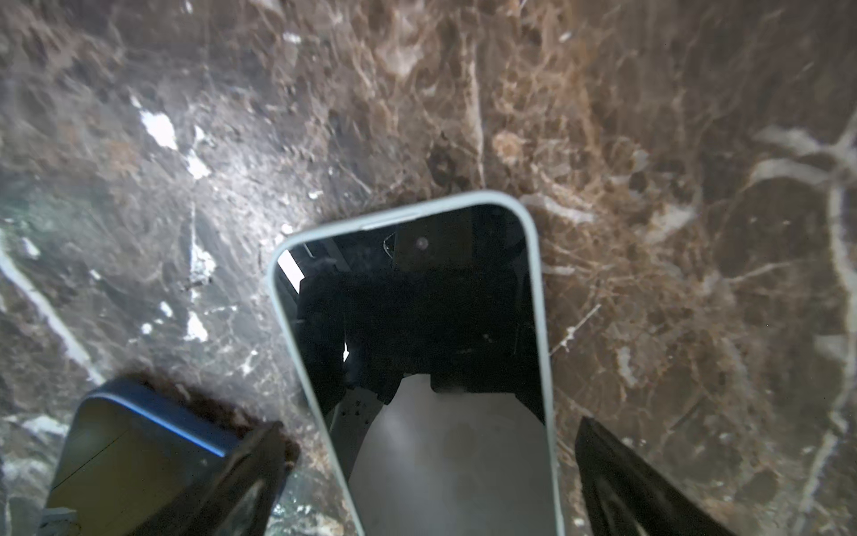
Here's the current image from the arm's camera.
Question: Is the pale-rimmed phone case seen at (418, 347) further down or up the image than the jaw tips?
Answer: up

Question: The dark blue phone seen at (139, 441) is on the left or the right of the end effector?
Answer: left

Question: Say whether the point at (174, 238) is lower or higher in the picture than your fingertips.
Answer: higher

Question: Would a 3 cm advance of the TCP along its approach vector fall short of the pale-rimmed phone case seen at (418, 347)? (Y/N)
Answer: N

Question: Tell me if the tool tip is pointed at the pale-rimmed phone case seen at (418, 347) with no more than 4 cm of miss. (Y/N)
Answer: Y

